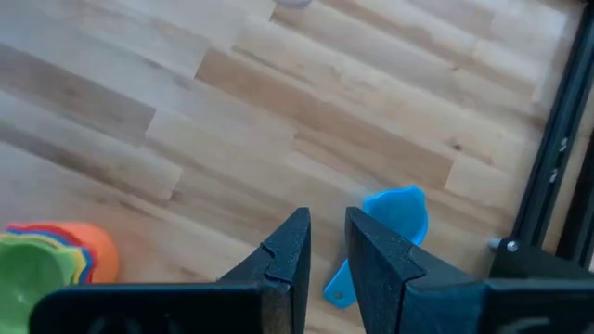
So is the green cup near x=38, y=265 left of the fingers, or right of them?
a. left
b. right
a.

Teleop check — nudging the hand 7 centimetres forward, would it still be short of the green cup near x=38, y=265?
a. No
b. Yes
b.

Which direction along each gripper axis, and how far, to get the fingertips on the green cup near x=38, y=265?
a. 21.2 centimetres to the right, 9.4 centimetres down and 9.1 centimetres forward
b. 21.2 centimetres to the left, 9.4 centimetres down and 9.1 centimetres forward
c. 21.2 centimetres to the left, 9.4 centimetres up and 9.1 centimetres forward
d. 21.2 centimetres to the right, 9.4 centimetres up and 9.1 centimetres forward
b.

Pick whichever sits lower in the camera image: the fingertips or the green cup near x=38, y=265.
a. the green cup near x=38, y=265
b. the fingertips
a.

